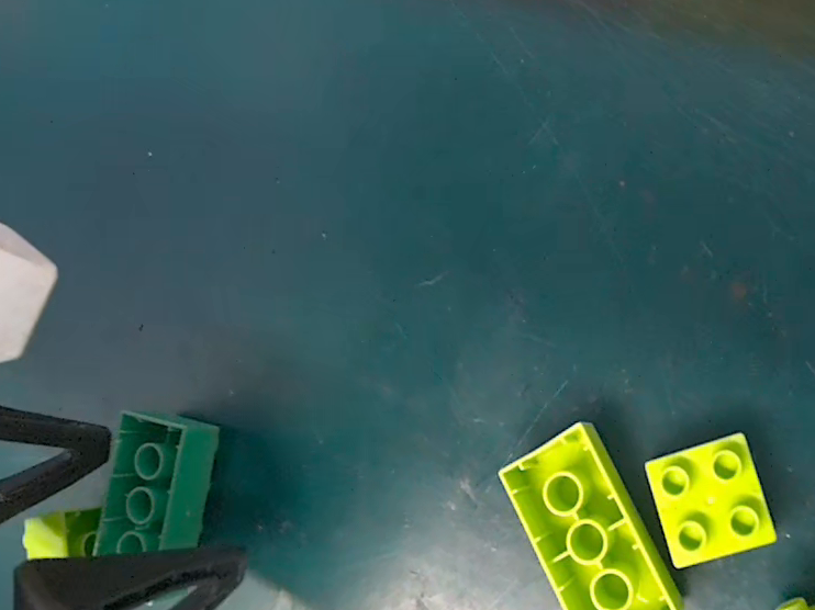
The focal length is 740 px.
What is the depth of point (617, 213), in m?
0.263
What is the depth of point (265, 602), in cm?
29.0
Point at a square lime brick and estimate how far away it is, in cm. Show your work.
Position in the image: (709, 490)
Edges: (659, 514), (760, 486)
Apparent size = √((760 − 659)² + (514 − 486)²) = 105 px
Actual size ≈ 3.2 cm
Distance = focal length × actual size / apparent size = 740 × 3.2 / 105 = 22.6 cm
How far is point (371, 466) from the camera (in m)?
0.282
